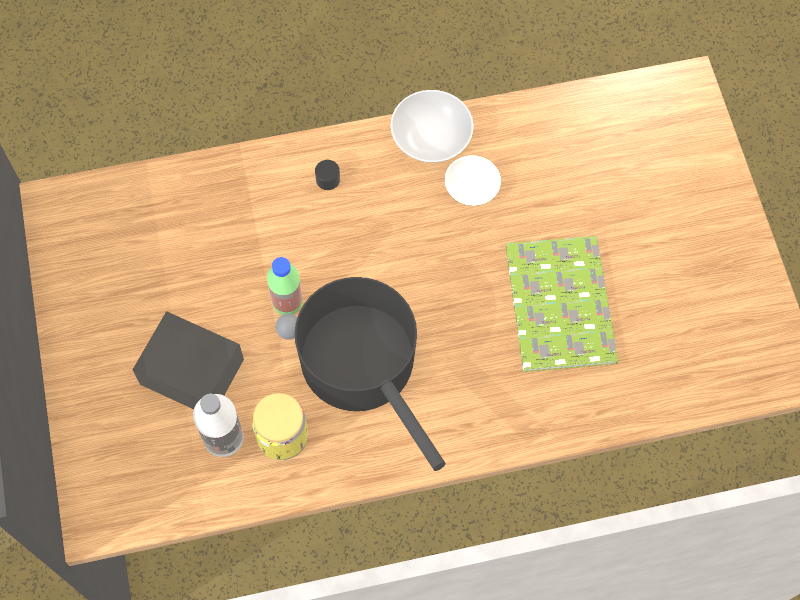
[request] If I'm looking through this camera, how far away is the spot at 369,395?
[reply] About 2.13 m
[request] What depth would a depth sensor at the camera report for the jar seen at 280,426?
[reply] About 2.08 m
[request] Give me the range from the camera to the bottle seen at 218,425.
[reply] About 2.04 m
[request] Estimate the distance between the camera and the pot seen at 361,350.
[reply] About 2.24 m
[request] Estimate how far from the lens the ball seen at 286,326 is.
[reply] About 2.22 m
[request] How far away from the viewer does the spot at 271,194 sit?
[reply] About 2.36 m
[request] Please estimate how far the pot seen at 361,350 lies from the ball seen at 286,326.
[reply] About 0.14 m
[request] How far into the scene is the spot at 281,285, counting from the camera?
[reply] About 2.16 m
